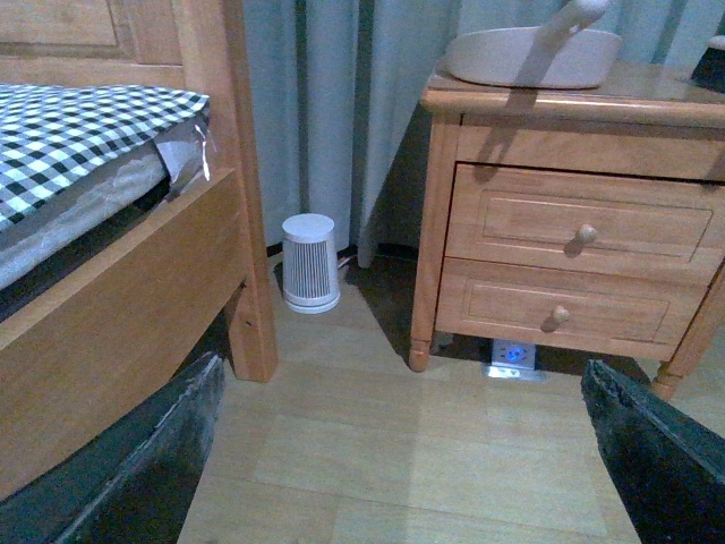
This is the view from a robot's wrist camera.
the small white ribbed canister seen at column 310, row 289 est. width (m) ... 0.108
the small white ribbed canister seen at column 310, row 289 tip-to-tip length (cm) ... 21.0
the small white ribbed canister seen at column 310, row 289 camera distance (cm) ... 94.3
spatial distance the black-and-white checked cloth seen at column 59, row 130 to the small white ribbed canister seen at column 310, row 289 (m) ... 0.617
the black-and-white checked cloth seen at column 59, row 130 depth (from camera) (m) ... 0.358
